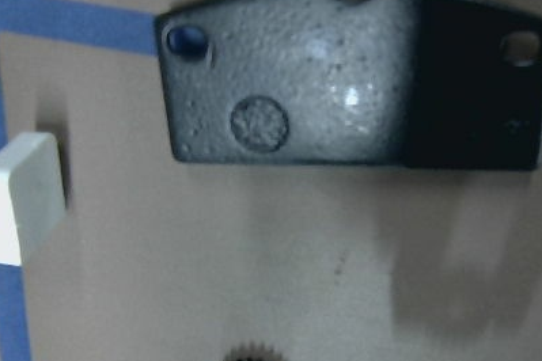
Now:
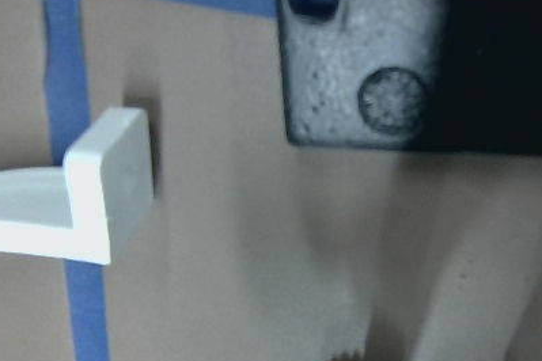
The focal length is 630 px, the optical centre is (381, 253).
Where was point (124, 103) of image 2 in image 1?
[36, 129]
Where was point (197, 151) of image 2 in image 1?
[102, 168]
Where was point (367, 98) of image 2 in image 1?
[237, 122]
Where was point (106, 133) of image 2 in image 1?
[16, 153]
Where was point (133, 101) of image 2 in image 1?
[44, 126]
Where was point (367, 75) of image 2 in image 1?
[236, 103]
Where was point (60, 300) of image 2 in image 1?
out of view
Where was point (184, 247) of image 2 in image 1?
[94, 253]
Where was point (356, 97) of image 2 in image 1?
[228, 121]
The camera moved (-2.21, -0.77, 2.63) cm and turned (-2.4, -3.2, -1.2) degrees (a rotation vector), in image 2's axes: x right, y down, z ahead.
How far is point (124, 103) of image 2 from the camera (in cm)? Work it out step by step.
Match in image 1: (36, 129)
Lens distortion: small
Corrected for the turn = (36, 129) rotated by (2.4, 3.2, 1.2) degrees = (80, 99)
Parallax in x = 80 - 124 = -44 px
Pixels from centre = 80 - 381 = -301 px
Depth = (focal length × move right - pixels from centre × move ahead) / parallax = (630 × (-2.21) - (-301) × 2.63) / (-44) = (-1392.3 - (-791.63)) / (-44) = -600.67 / (-44) = 13.7 cm
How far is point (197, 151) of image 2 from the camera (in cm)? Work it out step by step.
Match in image 1: (102, 168)
Lens distortion: small
Corrected for the turn = (102, 168) rotated by (2.4, 3.2, 1.2) degrees = (143, 138)
Parallax in x = 143 - 197 = -54 px
Pixels from centre = 143 - 381 = -238 px
Depth = (focal length × move right - pixels from centre × move ahead) / parallax = (630 × (-2.21) - (-238) × 2.63) / (-54) = (-1392.3 - (-625.94)) / (-54) = -766.36 / (-54) = 14.2 cm
